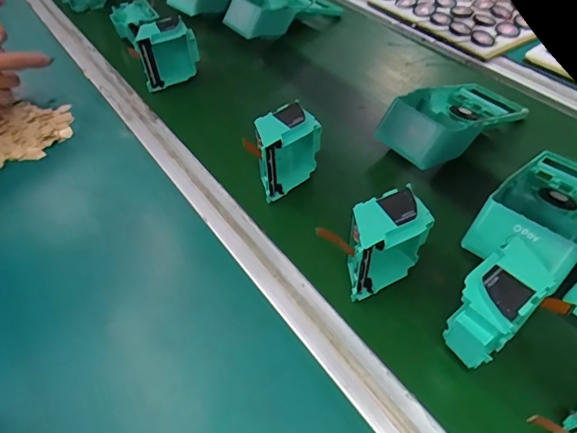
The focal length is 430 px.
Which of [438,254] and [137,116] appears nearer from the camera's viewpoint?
[438,254]

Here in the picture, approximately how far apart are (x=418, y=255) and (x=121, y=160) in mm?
342

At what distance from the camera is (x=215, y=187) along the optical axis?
449mm

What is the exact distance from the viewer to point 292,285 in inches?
14.55

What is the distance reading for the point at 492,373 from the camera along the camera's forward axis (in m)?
0.317

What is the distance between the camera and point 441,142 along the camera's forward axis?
1.424ft

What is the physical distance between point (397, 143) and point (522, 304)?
23.5 cm

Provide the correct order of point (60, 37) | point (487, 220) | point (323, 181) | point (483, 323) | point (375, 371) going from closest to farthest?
point (483, 323) < point (375, 371) < point (487, 220) < point (323, 181) < point (60, 37)

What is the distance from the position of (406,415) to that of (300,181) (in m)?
0.246

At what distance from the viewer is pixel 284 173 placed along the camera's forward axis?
0.445 metres

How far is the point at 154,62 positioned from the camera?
57.5 cm

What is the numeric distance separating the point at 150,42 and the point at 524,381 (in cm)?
53.7

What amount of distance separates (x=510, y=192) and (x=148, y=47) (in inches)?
18.11

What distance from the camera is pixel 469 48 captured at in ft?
2.002

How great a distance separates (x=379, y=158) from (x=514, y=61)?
0.288 metres

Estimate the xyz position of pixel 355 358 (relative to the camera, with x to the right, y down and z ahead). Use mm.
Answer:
(50, 106, 322)

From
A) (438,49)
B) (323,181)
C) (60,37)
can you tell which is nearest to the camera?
(323,181)

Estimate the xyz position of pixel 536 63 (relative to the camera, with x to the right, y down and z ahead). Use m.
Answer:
(0.339, -0.209, 0.587)

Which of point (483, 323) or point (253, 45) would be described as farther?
point (253, 45)

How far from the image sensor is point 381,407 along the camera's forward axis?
300mm

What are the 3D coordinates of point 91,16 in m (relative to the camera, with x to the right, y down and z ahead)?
(-0.374, -0.380, 0.818)

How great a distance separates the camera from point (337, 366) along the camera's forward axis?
319 mm

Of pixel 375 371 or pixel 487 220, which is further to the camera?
pixel 487 220
